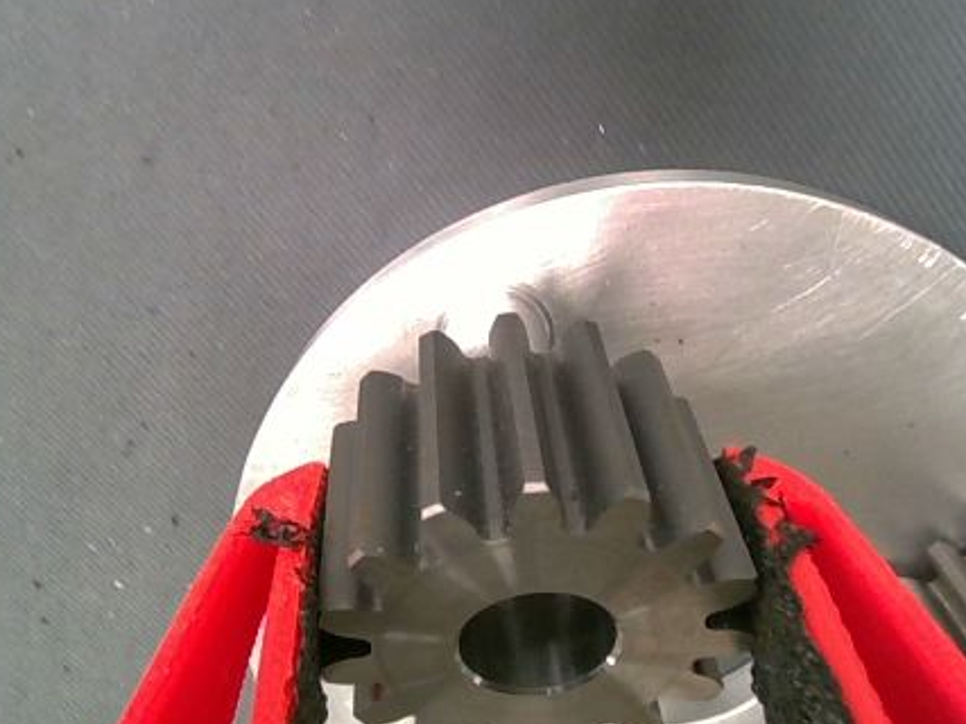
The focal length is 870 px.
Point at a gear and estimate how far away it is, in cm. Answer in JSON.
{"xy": [537, 562], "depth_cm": 7.6}
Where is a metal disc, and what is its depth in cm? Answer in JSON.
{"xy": [822, 335], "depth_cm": 12.5}
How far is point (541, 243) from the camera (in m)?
0.114
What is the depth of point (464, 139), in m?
0.125
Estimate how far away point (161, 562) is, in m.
0.151
